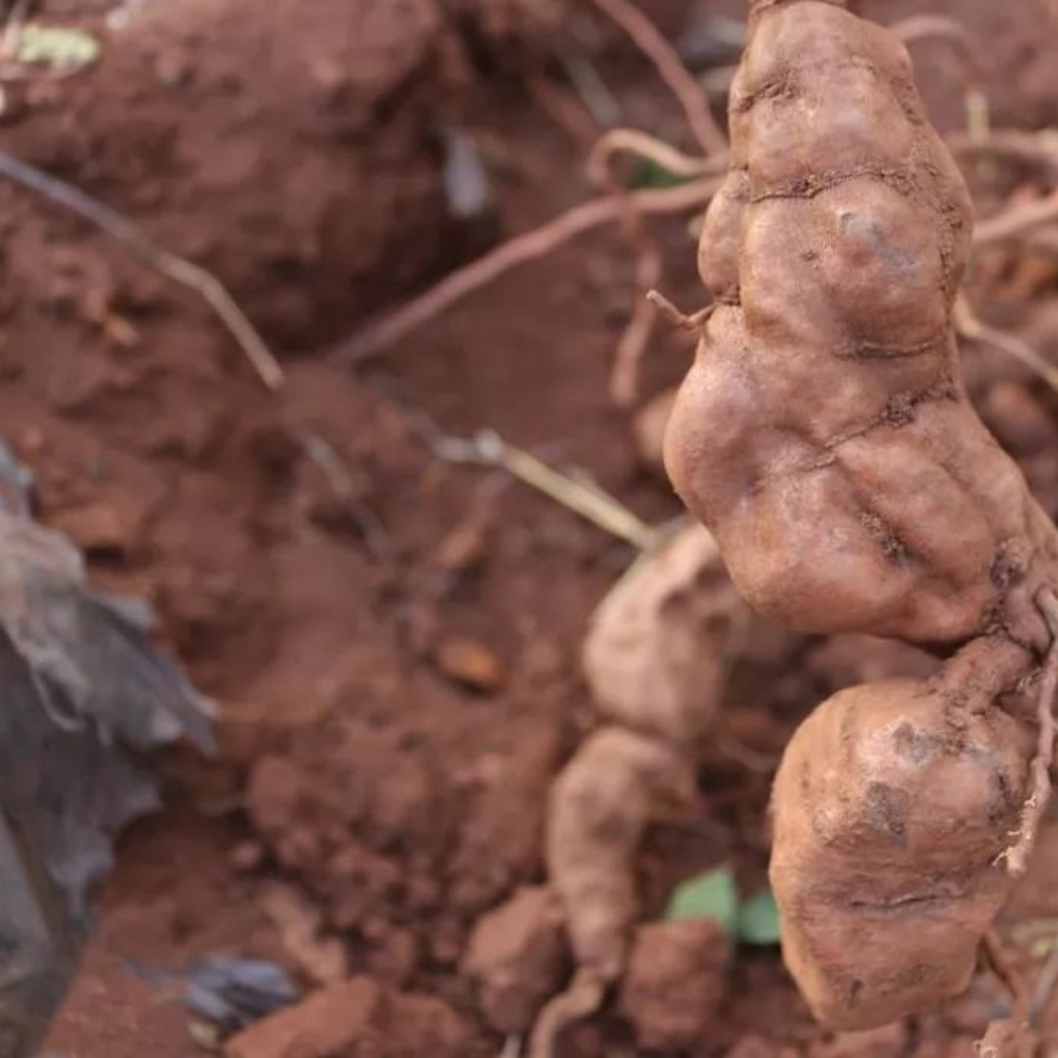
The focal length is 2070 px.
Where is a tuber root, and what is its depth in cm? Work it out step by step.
Position in the image: (893, 842)
Edge pixels: (847, 1029), (967, 647)
Size in pixels = √((967 - 847)² + (1029 - 647)²) = 400 px
Physical size ≈ 8.8 cm
Depth = focal length · physical size / size in pixels = 2070 · 8.8 / 400 = 45.5 cm
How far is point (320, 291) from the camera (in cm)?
65.3
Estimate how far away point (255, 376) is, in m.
0.64
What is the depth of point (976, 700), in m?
0.45
